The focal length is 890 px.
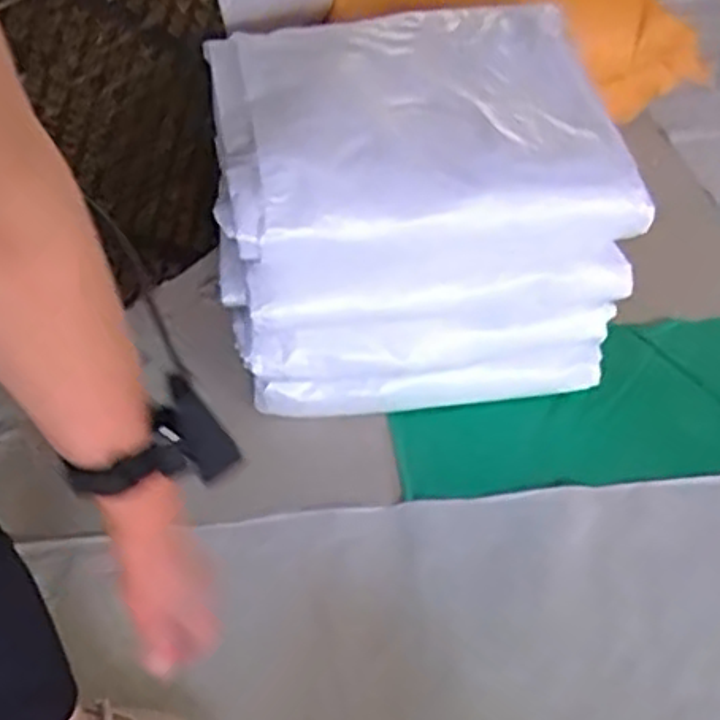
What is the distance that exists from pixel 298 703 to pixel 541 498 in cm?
46.8

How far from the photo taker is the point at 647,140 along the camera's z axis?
6.528ft

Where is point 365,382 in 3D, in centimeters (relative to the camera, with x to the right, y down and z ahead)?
(0.9, 3.6, 136.5)

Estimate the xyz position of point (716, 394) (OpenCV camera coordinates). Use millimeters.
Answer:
(590, 57, 1459)

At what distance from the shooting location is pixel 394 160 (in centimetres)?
123.9

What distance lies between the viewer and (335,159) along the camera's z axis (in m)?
1.24

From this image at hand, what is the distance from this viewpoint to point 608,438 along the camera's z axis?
1.44 meters

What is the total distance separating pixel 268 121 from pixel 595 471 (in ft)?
2.42

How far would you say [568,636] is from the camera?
1.14 m

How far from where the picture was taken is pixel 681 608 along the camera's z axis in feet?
3.76

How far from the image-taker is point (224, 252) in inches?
51.30

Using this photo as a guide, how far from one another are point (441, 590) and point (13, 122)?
952mm

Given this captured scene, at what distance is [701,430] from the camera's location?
4.687 ft

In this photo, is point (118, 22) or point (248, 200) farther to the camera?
point (118, 22)

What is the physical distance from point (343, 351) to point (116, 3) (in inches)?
26.95

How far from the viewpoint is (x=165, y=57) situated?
1594 millimetres

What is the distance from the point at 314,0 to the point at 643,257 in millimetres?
765

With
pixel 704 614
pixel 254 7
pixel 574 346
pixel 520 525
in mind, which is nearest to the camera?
pixel 704 614

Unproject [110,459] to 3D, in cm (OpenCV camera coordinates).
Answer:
(-14.2, 5.6, 50.5)

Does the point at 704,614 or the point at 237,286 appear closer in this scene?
the point at 704,614

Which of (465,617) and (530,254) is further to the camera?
(530,254)

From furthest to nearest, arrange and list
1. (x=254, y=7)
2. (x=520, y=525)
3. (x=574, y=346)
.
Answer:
(x=254, y=7), (x=574, y=346), (x=520, y=525)

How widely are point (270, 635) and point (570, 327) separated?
65.0 centimetres
